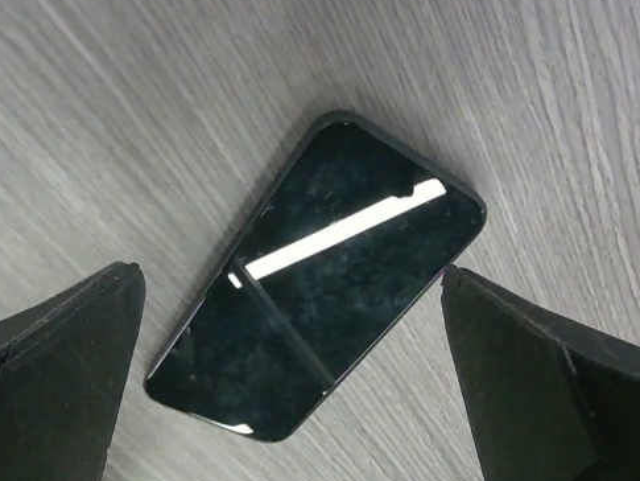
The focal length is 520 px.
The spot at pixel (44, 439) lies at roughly 3.6 inches from the camera.
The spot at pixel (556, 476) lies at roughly 3.5 inches from the camera.
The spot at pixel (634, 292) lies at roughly 8.6 inches from the camera.
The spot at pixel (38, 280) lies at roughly 7.6 inches from the camera.
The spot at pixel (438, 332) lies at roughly 8.7 inches from the camera.
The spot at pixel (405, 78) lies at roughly 6.5 inches from the camera.
